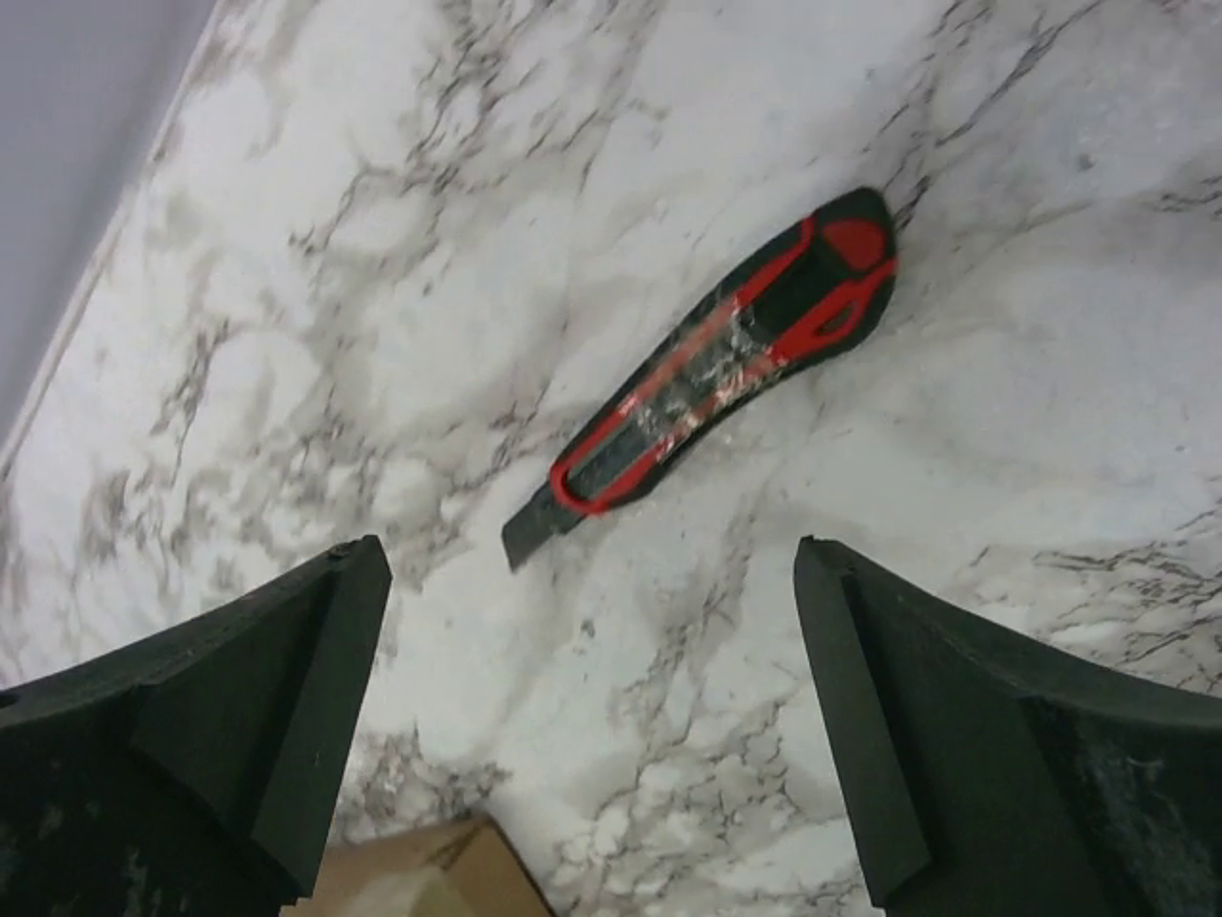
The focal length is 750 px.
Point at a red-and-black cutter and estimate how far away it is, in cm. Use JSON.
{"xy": [808, 297], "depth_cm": 21.5}
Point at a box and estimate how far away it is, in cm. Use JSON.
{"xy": [447, 870], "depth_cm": 33.5}
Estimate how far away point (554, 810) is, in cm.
35.8
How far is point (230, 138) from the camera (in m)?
0.316
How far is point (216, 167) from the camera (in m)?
0.324
